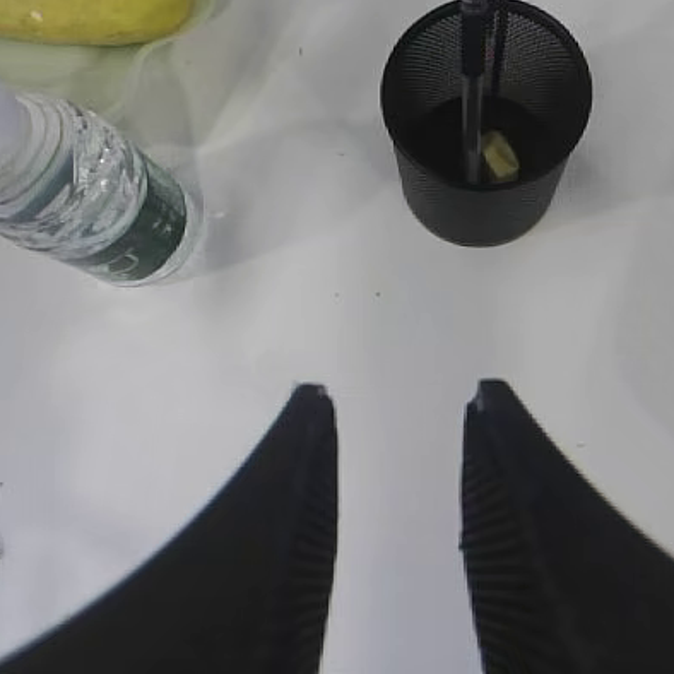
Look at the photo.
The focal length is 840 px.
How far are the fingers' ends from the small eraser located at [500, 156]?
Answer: 28.5 cm
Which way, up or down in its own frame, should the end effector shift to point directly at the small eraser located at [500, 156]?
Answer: down
